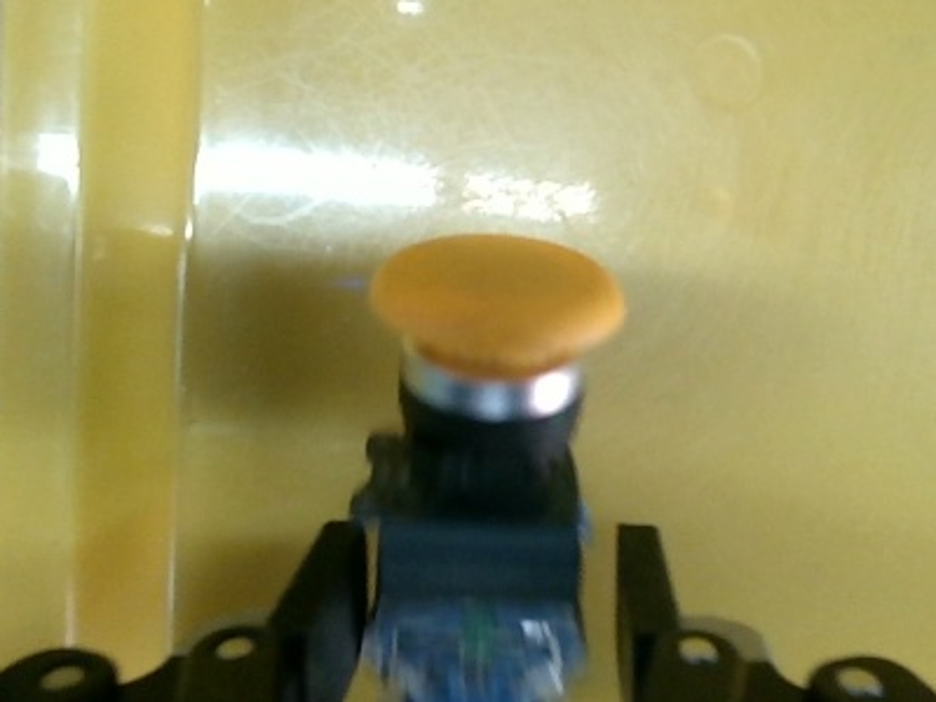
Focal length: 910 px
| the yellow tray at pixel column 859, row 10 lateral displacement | right by 79 mm |
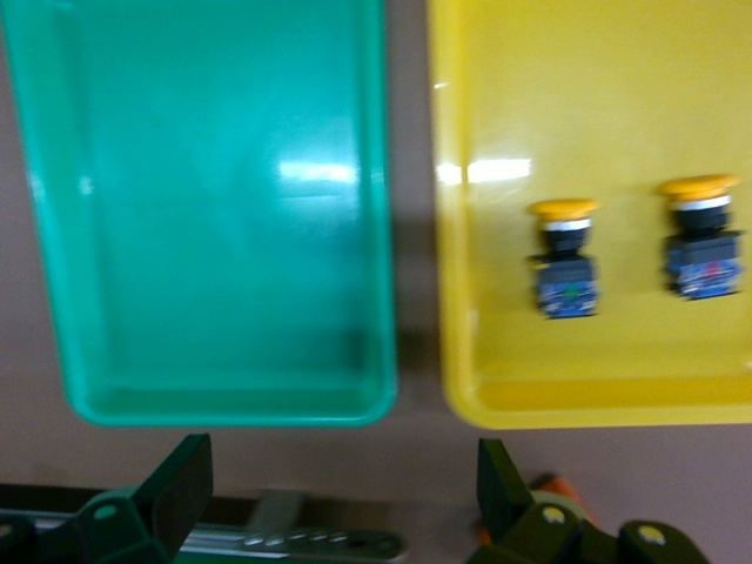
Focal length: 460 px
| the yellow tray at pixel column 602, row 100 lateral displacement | right by 163 mm |
